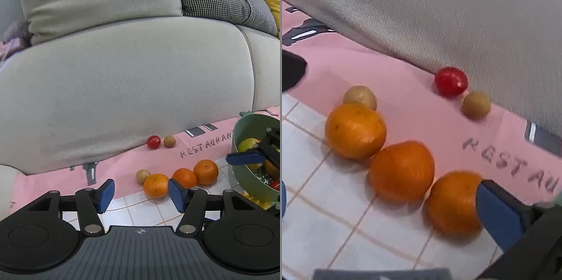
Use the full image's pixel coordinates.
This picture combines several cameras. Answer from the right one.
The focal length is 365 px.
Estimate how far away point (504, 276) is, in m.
0.061
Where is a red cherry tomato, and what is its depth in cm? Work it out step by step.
Position in the image: (450, 81)
Endpoints: (433, 83), (468, 83)
Apparent size = 468 - 433 = 35 px
Physical size: about 3.3 cm
Depth = focal length * physical size / apparent size = 365 * 3.3 / 35 = 34.4 cm
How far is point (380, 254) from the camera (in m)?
0.219
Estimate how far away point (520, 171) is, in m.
0.284
